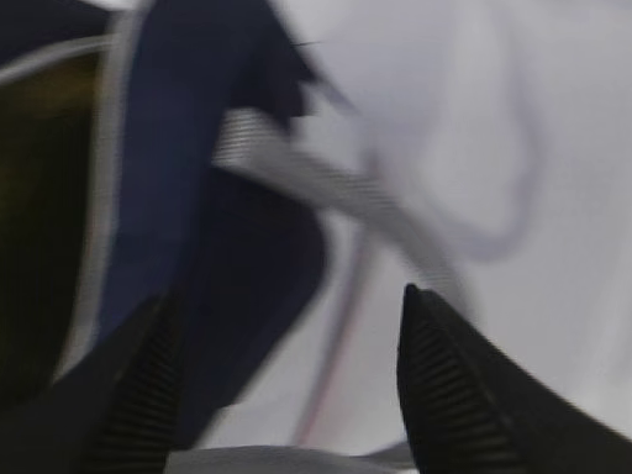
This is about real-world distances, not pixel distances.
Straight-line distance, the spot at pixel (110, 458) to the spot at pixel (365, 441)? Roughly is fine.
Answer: 300 millimeters
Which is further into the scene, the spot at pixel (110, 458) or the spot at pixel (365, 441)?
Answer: the spot at pixel (365, 441)
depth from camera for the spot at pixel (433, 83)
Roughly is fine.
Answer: 388 millimeters
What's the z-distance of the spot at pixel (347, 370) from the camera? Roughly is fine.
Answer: 373 millimeters
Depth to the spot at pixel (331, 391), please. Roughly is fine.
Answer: 375 millimeters
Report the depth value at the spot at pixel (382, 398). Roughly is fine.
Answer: 362 millimeters
